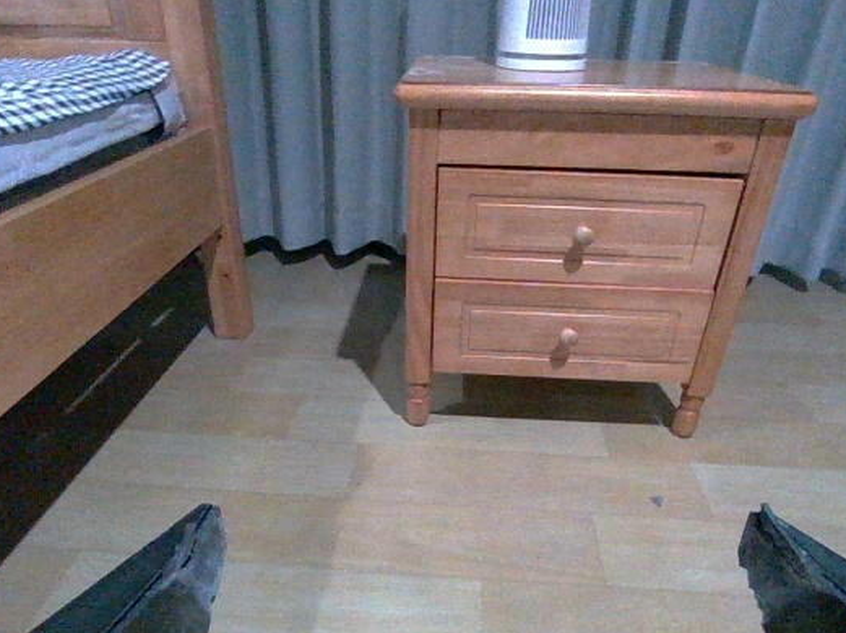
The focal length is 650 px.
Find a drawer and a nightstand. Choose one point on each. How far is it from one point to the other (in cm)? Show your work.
Drawer: at (528, 226), depth ≈ 81.8 cm
Nightstand: at (590, 205), depth ≈ 80.1 cm
Difference across the image ≈ 7.7 cm
Depth difference = 81.8 - 80.1 = 1.7 cm
Straight-line distance = √(difference across the image² + depth difference²) = √(7.7² + 1.7²) = 7.9 cm
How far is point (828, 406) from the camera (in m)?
1.06
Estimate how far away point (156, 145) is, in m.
0.86
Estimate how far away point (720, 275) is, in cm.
83.6
